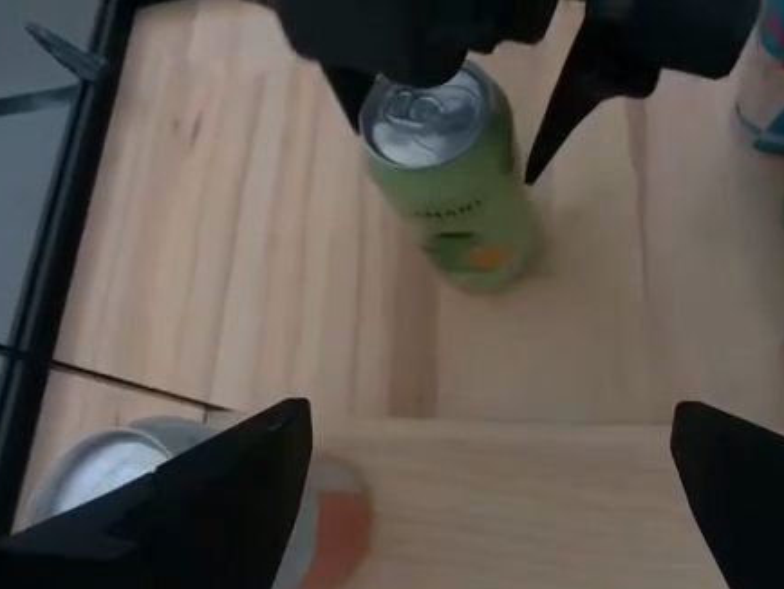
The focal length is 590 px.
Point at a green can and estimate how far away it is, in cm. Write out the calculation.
Pixel: (434, 130)
Endpoints: (386, 198), (516, 166)
Size in the image = √((516 - 386)² + (198 - 166)²) = 134 px
True size ≈ 5.7 cm
Distance from the camera = focal length · true size / size in the image = 590 · 5.7 / 134 = 25.1 cm
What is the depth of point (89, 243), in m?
0.421
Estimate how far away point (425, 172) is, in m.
0.230
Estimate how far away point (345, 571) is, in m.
0.251
